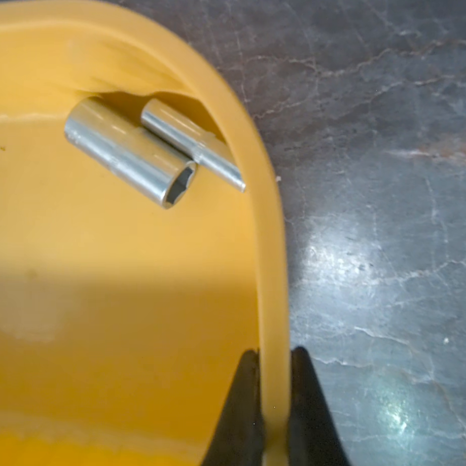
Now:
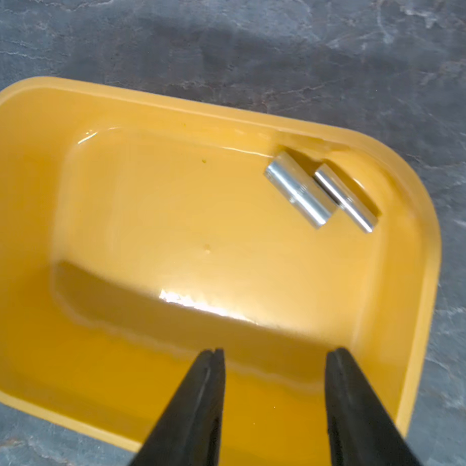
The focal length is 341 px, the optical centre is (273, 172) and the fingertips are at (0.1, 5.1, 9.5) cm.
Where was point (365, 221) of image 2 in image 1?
[233, 174]
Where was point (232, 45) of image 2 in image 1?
out of view
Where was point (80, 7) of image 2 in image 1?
out of view
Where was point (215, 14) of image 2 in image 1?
out of view
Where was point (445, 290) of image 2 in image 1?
[389, 252]
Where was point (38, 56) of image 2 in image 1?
out of view
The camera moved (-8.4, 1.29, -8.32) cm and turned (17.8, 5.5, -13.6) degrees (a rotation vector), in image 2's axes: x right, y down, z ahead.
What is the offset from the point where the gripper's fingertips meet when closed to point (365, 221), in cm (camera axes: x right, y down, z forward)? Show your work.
In image 1: (233, 174)
Lens distortion: small
Without the rotation = (233, 174) rotated by (-17.8, -5.5, 13.6) degrees = (184, 269)
Parallax in x = 184 - 365 = -181 px
Pixels from centre = 184 - 273 = -89 px
Depth = (focal length · move right - pixels from centre · move ahead) / parallax = (341 · (-8.4) - (-89) · (-8.32)) / (-181) = (-2864.4 - 740.48) / (-181) = -3604.88 / (-181) = 19.9 cm
Right of the camera ≈ 5.4 cm
Down from the camera ≈ 2.7 cm
From the fingertips = (right, down, depth) - fingertips = (5.4, 2.7, 19.9) - (0.1, 5.1, 9.5) = (5.3, -2.4, 10.4) cm
Between the fingers? no
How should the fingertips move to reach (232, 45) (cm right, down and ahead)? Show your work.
In image 1: out of view, so can't triangulate
Estimated depth ≈ 22.5 cm
Right of the camera ≈ -2.7 cm
Down from the camera ≈ -7.8 cm
From the fingertips = (right, down, depth) - fingertips = (-2.7, -7.8, 22.5) - (0.1, 5.1, 9.5) = (-2.8, -12.9, 13.0) cm
Between the fingers? no
